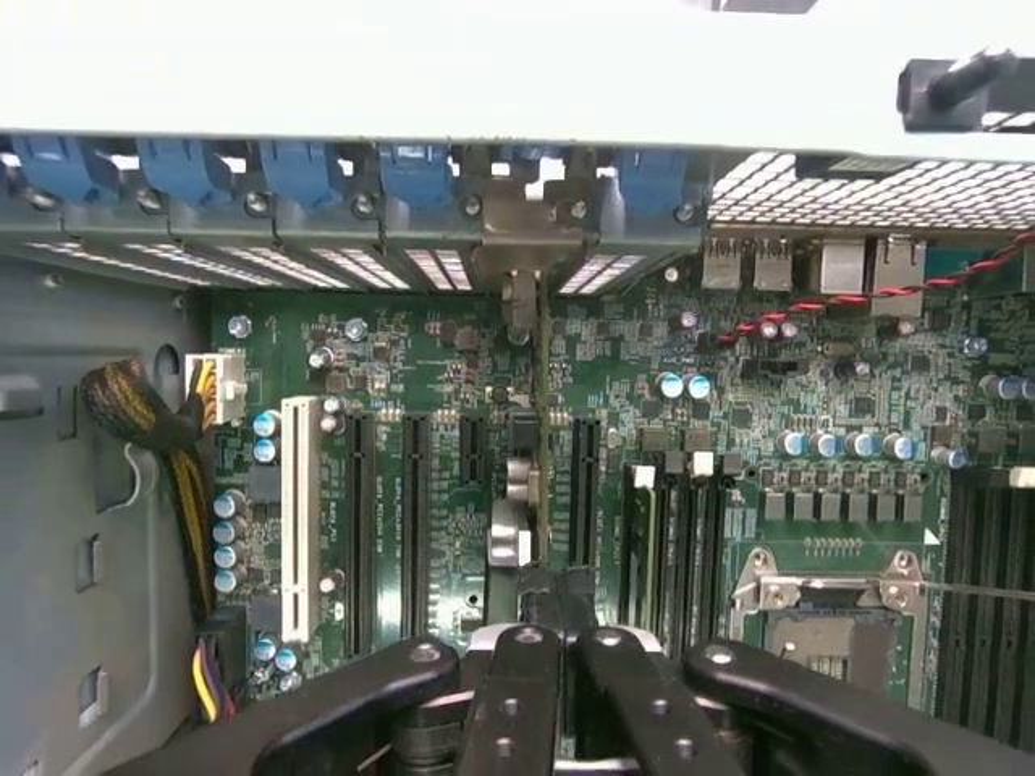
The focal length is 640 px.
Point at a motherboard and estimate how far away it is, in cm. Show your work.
Location: (749, 484)
Edges: (217, 472), (949, 487)
Span in pixels = √((949 - 217)² + (487 - 472)²) = 732 px
Actual span ≈ 27.2 cm
Distance = focal length × actual span / span in pixels = 640 × 27.2 / 732 = 23.8 cm
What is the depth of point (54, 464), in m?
0.159
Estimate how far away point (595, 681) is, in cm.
9.8
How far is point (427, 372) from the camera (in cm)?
23.0
